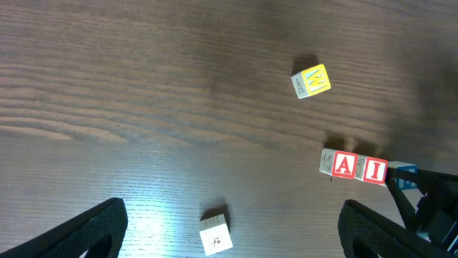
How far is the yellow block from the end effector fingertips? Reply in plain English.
That's about 0.216 meters.
